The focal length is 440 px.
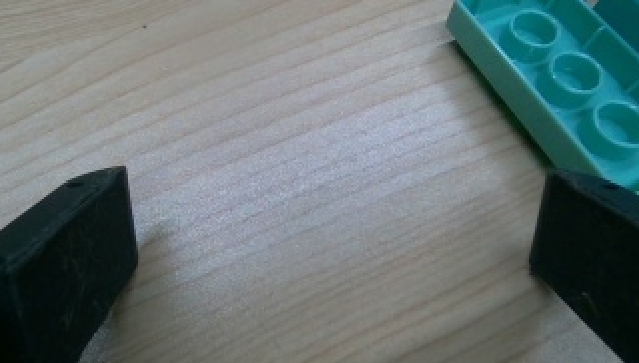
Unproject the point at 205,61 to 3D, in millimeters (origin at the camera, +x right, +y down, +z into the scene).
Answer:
(-32, -34, 120)

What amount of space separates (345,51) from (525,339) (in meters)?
0.084

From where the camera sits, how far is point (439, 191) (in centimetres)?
10.8

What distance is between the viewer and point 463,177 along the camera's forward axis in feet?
0.360

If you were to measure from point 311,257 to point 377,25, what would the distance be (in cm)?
7.3

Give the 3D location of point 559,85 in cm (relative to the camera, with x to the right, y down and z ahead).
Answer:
(5.7, -2.3, 10.6)

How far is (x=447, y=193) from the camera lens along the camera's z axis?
0.353 feet

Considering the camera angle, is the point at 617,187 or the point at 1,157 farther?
the point at 1,157

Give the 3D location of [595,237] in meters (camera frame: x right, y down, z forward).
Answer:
(0.045, 0.009, 0.075)

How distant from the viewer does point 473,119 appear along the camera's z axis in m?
0.117

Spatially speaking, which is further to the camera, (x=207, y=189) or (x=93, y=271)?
(x=207, y=189)

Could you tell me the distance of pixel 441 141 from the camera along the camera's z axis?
0.373 feet

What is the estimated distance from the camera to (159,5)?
12.8 centimetres

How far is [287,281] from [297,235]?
11mm

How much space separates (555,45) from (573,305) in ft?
0.231

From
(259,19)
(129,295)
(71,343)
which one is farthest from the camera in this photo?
(259,19)

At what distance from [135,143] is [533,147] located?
0.102m

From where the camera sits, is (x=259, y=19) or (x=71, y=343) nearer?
(x=71, y=343)

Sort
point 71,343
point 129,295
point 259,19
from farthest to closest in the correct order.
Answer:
1. point 259,19
2. point 129,295
3. point 71,343

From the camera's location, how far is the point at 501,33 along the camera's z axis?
0.379 ft

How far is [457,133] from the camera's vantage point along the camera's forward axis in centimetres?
11.5

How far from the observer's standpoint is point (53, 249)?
5.9 centimetres

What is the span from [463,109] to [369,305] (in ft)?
0.192
